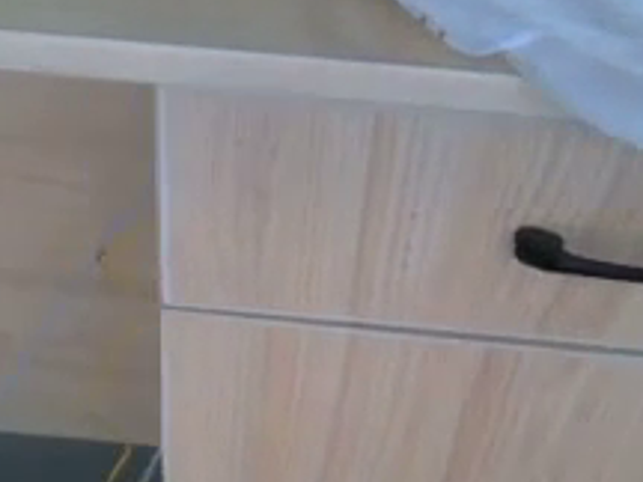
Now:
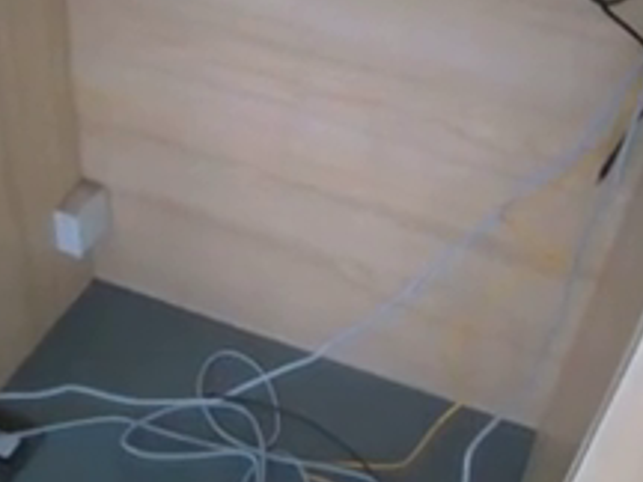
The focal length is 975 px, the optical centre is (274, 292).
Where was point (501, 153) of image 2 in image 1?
[89, 196]
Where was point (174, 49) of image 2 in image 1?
out of view
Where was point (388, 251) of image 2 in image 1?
[12, 314]
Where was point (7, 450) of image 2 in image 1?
out of view
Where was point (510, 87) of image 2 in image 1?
[74, 129]
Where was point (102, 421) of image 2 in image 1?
out of view
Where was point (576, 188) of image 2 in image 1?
hidden
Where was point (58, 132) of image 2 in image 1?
out of view
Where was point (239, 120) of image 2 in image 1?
out of view
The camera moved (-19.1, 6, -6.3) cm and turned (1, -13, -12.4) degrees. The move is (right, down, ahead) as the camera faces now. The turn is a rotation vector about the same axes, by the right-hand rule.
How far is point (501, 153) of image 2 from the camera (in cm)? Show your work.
Same point in image 1: (89, 196)
Lens distortion: small
Corrected for the turn = (89, 196) rotated by (-1, 13, 12.4) degrees = (333, 201)
Shift in x = 333 − 501 = -168 px
Pixels from centre = 333 − 274 = 59 px
Depth = (focal length × move right − pixels from centre × move ahead) ÷ shift = (975 × (-19.1) − 59 × (-6.3)) ÷ (-168) = (-18622.5 − (-371.7)) ÷ (-168) = -18250.8 ÷ (-168) = 108.6 cm
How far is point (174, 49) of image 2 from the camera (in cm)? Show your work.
Same point in image 1: out of view, so can't triangulate
Depth ≈ 114.3 cm
